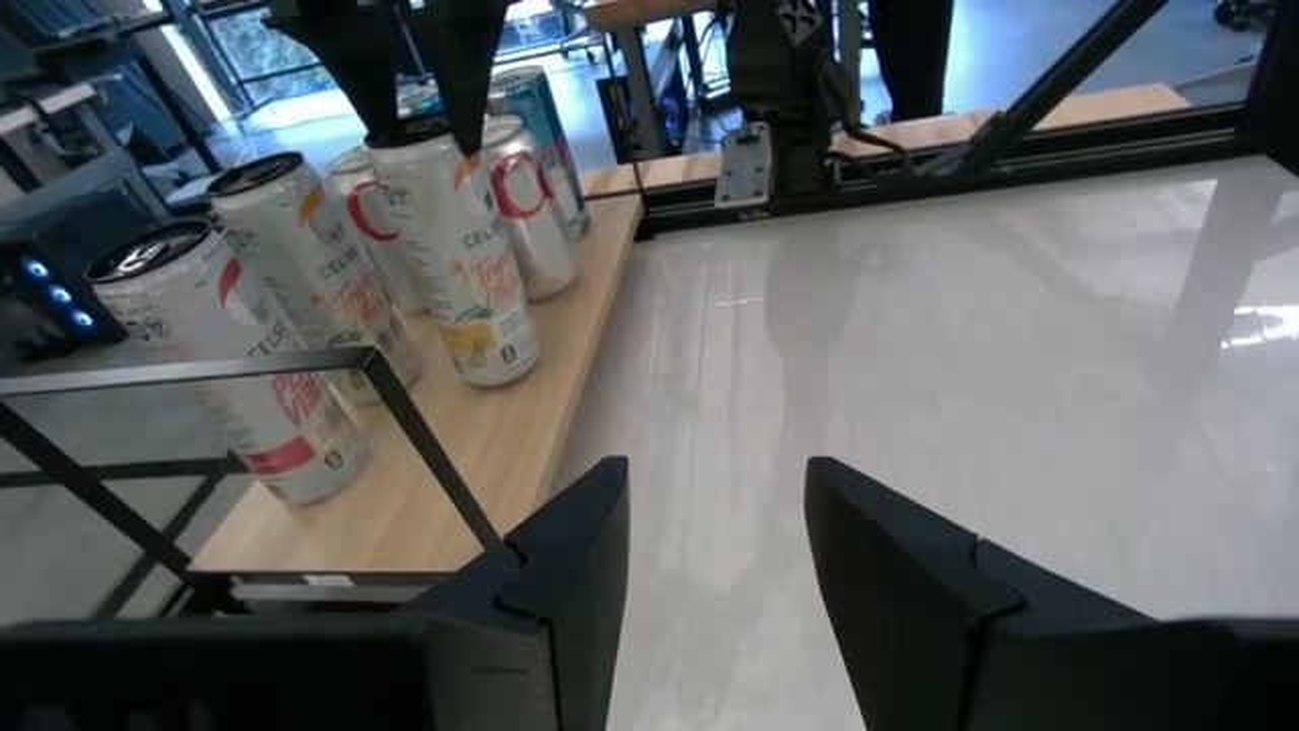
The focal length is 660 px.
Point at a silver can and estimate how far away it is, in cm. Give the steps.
Position in the image: (362, 200)
Endpoints: (339, 158), (423, 311)
Apparent size = √((423 − 339)² + (311 − 158)²) = 175 px
True size ≈ 12.3 cm
Distance = focal length × true size ÷ apparent size = 660 × 12.3 ÷ 175 = 46.4 cm
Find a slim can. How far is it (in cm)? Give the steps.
Position in the image: (520, 181)
Endpoints: (501, 118), (556, 290)
Apparent size = √((556 − 501)² + (290 − 118)²) = 181 px
True size ≈ 12.4 cm
Distance = focal length × true size ÷ apparent size = 660 × 12.4 ÷ 181 = 45.2 cm
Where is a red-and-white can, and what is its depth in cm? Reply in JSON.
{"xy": [299, 246], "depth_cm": 36.9}
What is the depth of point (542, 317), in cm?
48.4
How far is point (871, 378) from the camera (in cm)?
42.2
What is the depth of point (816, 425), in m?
0.403
